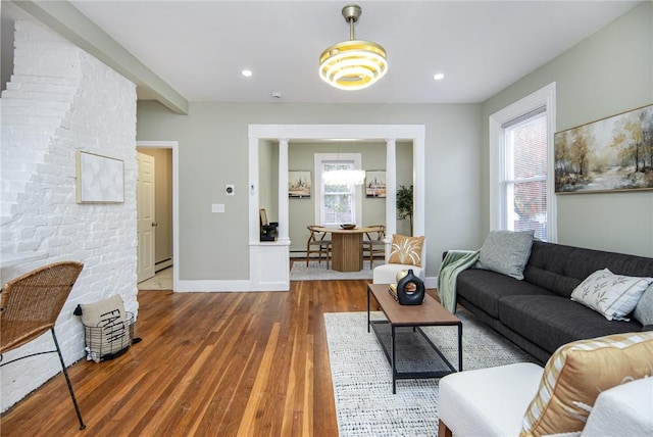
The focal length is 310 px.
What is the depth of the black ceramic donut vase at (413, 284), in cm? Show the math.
Edges: (410, 269), (410, 305)
Real size ≈ 27.4 cm
Apparent size = 305 - 269 = 36 px
Depth = focal length * real size / apparent size = 310 * 27.4 / 36 = 235.9 cm
